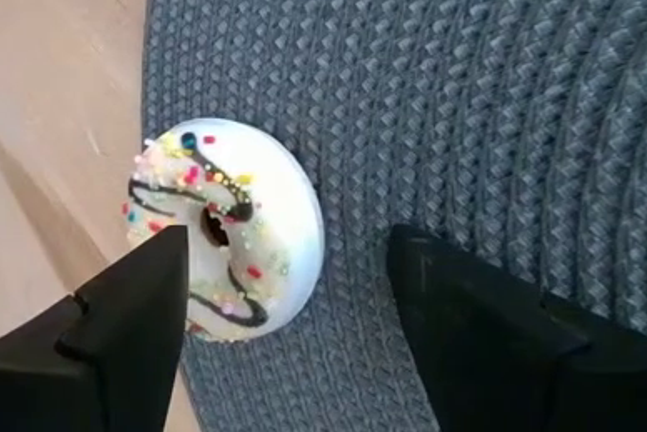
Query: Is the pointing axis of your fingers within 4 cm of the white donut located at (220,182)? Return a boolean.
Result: True
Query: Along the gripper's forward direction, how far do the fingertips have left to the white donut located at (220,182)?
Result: 0.3 in.
